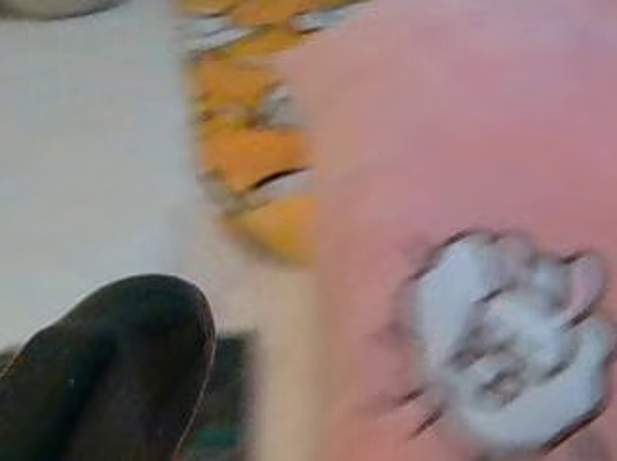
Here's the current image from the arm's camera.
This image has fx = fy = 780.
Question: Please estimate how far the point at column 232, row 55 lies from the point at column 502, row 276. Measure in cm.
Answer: About 69cm, straight-line.

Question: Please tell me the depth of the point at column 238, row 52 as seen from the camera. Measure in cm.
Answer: Roughly 91cm.

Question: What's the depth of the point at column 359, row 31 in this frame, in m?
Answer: 0.44m or so.

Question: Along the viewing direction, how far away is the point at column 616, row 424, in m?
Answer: Estimated at 0.23m.

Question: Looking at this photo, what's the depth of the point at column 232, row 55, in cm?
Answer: Its depth is about 90cm.

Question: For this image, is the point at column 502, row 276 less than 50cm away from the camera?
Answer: yes

